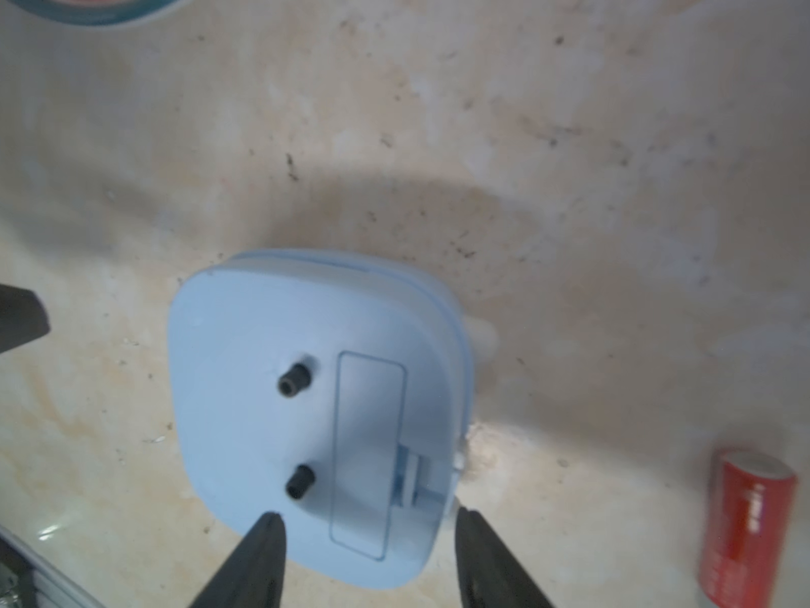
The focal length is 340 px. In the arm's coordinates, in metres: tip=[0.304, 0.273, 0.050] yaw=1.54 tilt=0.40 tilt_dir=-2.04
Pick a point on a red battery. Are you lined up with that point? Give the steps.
Red battery: at (744, 526)
Where the gripper would land: (373, 516)
Error right in the picture ≈ 0.093 m
Error up in the picture ≈ 0.005 m (measured parallel to the ground, though from here the point appears below the landing spot)
Picture right, in the arm's axes = (cos(yaw), sin(yaw)) = (cos(1.54), sin(1.54)) = (0.031, 1.000)
Picture up, in the arm's axes = (-sin(yaw), cos(yaw)) = (-1.000, 0.031)
Move = error right × picture right + error up × picture up = 0.093 × (0.031, 1.000) + 0.005 × (-1.000, 0.031) = (-0.002, 0.093) m
Target = tip + move = (0.304, 0.273) + (-0.002, 0.093) = (0.302, 0.366) m
Distance to move = √((-0.002)² + 0.093²) = 0.093 m
Lined up (within 0.02 m)? 0.093 ≥ 0.02, so no
